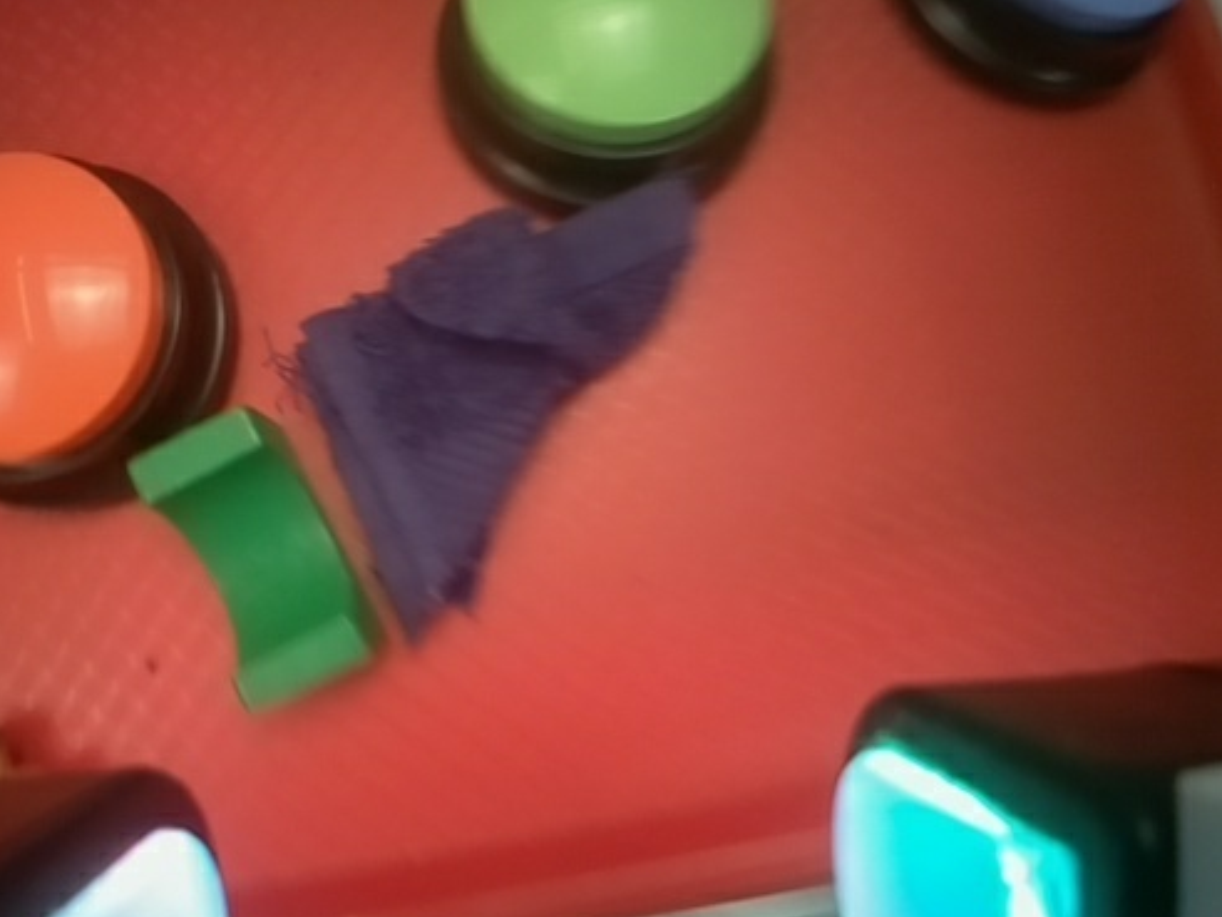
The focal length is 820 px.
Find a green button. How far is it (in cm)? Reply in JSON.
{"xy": [617, 31], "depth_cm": 18.0}
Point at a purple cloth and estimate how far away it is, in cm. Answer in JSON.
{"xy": [435, 378], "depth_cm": 18.9}
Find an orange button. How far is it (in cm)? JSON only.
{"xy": [11, 301], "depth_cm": 16.8}
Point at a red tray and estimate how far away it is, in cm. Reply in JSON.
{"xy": [977, 408], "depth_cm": 21.1}
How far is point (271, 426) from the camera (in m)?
0.192
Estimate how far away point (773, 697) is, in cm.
20.3
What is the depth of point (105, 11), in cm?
21.2
